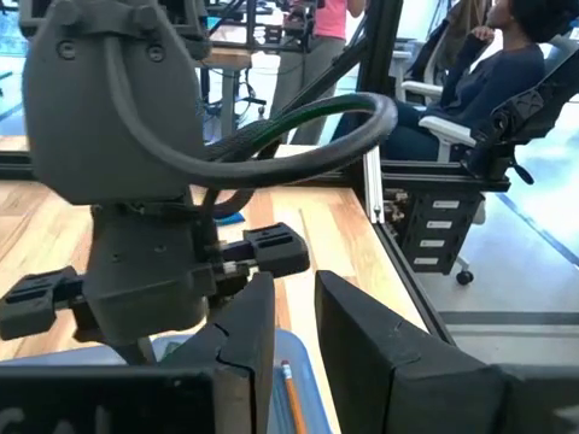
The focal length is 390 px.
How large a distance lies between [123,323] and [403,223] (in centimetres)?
63.7

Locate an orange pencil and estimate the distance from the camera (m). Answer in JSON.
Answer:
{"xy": [291, 398], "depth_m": 0.317}

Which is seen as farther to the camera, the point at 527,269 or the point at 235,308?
the point at 527,269

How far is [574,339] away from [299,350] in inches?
70.07

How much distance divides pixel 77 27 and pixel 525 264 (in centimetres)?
236.0

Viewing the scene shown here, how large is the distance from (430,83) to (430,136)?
2.648 feet

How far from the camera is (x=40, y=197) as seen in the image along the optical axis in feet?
1.85

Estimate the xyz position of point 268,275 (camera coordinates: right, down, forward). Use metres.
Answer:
(-0.006, 0.016, 0.104)

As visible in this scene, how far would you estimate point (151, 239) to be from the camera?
176 millimetres

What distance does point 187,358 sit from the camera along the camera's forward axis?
0.06 m

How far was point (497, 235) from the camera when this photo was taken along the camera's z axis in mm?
2317

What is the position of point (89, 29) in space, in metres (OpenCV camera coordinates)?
(-0.065, -0.061, 0.122)

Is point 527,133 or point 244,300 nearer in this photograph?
point 244,300

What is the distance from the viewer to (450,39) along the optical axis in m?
2.25

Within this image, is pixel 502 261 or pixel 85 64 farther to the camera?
pixel 502 261

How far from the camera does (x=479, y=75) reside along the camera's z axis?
1.62 metres

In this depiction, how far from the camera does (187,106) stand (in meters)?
0.14

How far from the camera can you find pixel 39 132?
0.406 feet
